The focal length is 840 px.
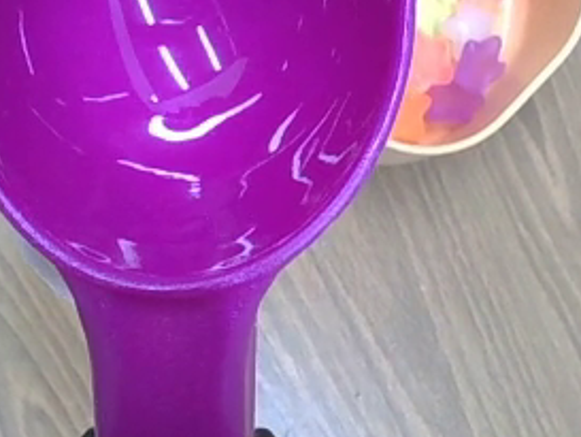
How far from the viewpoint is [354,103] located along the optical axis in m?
0.111

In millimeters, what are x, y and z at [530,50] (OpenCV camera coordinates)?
(81, -56, 302)

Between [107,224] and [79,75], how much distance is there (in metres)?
0.021

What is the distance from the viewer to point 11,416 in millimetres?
274

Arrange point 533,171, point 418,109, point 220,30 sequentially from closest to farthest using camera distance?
point 220,30, point 418,109, point 533,171

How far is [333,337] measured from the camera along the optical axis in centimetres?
30.3

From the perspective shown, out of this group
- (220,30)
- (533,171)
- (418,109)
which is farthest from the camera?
(533,171)

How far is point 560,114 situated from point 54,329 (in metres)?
0.202

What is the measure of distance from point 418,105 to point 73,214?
21.1 cm

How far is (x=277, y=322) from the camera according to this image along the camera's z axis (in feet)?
0.977

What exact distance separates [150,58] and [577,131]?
24.8cm

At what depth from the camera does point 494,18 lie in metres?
0.312

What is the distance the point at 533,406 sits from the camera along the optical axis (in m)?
0.319

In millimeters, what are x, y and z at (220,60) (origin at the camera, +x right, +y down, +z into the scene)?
(-10, -21, 117)

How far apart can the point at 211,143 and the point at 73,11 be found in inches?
1.01

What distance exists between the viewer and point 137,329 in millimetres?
107

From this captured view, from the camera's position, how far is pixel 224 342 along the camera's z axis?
0.110 meters

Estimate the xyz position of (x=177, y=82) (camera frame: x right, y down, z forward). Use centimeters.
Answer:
(-1.5, -1.8, 11.6)

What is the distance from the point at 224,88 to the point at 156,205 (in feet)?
0.062

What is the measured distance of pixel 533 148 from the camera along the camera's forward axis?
0.325m

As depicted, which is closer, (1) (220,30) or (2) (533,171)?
(1) (220,30)

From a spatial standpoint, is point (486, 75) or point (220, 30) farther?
point (486, 75)
